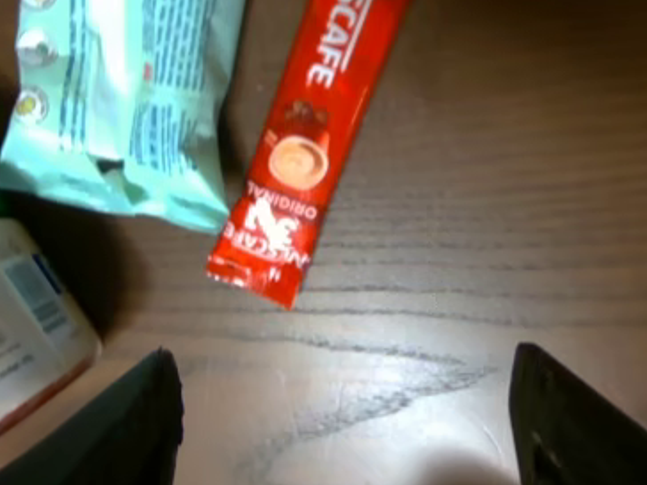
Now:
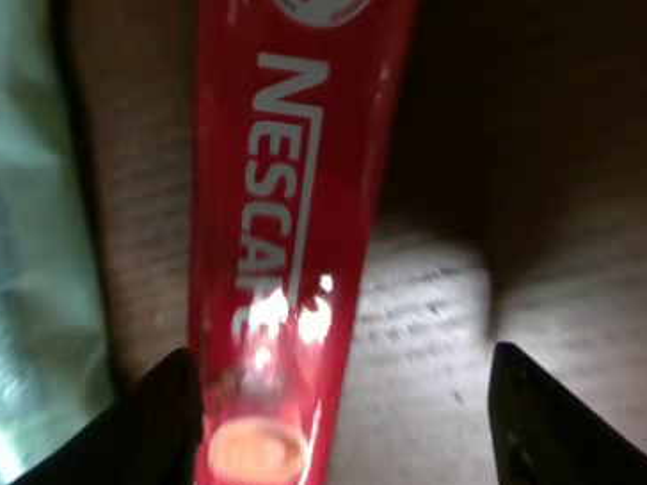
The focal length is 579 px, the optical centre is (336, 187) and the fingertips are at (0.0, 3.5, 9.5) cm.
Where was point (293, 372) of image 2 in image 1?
[331, 114]
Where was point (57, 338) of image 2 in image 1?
[216, 58]
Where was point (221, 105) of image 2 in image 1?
out of view
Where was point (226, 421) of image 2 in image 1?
[287, 137]
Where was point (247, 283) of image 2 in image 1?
[323, 49]
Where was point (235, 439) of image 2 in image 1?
[288, 150]
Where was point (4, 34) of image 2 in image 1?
out of view
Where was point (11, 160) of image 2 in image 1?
out of view
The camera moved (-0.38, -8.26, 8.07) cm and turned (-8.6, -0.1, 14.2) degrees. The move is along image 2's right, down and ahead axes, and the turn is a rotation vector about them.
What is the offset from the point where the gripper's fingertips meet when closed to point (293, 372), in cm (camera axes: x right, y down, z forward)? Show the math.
In image 1: (331, 114)
Lens distortion: small
Without the rotation = (331, 114) rotated by (8.6, 0.1, -14.2) degrees = (303, 28)
Shift in y = 28 - 372 = -344 px
Pixels from centre = 28 - 187 = -159 px
Depth = (focal length · move down - pixels from centre · move ahead) / shift = (579 · (-8.26) - (-159) · 8.07) / (-344) = (-4782.54 - (-1283.13)) / (-344) = -3499.41 / (-344) = 10.2 cm
Right of the camera = (x - centre x) · depth / focal length = (293 - 336) · 10.2 / 579 = -0.8 cm
Down from the camera = (y - centre y) · depth / focal length = (372 - 187) · 10.2 / 579 = 3.3 cm
Offset = (right, down, depth) - fingertips = (-0.8, 3.3, 10.2) - (0.0, 3.5, 9.5) = (-0.8, -0.2, 0.7) cm
Between the fingers? maybe
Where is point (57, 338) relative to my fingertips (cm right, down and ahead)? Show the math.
In image 1: (216, 58)
Lens distortion: small
Without the rotation = (216, 58) rotated by (8.6, 0.1, -14.2) degrees = (172, -1)
Shift in y = -1 - 338 = -339 px
Pixels from centre = -1 - 187 = -188 px
Depth = (focal length · move down - pixels from centre · move ahead) / shift = (579 · (-8.26) - (-188) · 8.07) / (-339) = (-4782.54 - (-1517.16)) / (-339) = -3265.38 / (-339) = 9.6 cm
Right of the camera = (x - centre x) · depth / focal length = (57 - 336) · 9.6 / 579 = -4.6 cm
Down from the camera = (y - centre y) · depth / focal length = (338 - 187) · 9.6 / 579 = 2.5 cm
Offset = (right, down, depth) - fingertips = (-4.6, 2.5, 9.6) - (0.0, 3.5, 9.5) = (-4.6, -1.0, 0.1) cm
Between the fingers? maybe
